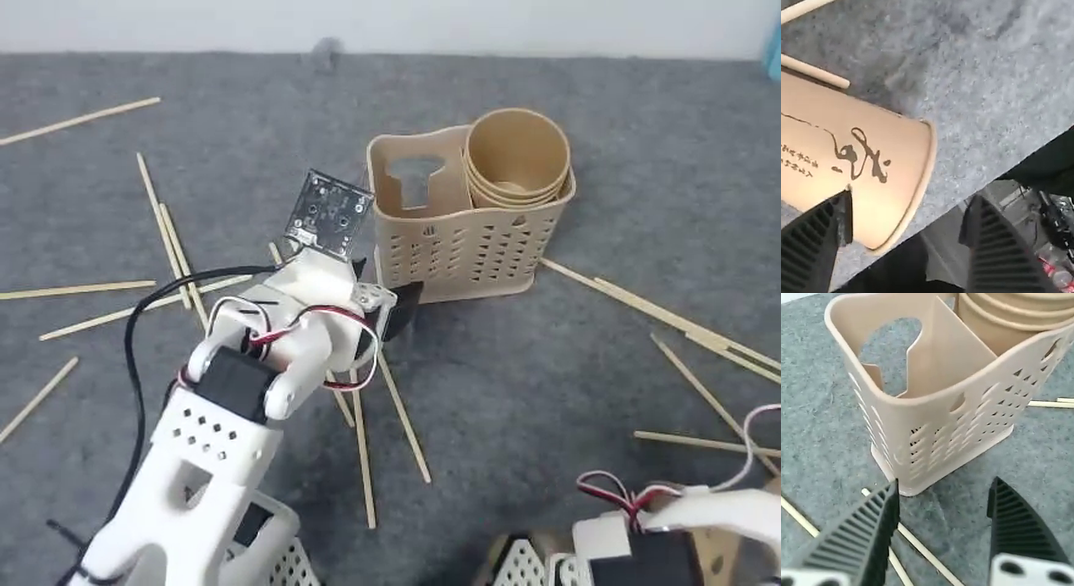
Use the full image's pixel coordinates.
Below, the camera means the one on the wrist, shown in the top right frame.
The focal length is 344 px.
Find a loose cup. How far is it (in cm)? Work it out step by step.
Pixel: (824, 154)
Opposite edges: (797, 208), (858, 99)
Size in the image = √((858 − 797)² + (208 − 99)²) = 125 px
Physical size ≈ 5.7 cm
Distance = focal length × physical size ÷ size in the image = 344 × 5.7 ÷ 125 = 15.7 cm
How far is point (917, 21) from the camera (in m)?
0.20
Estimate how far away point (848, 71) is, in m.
0.20
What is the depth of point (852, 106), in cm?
15.5
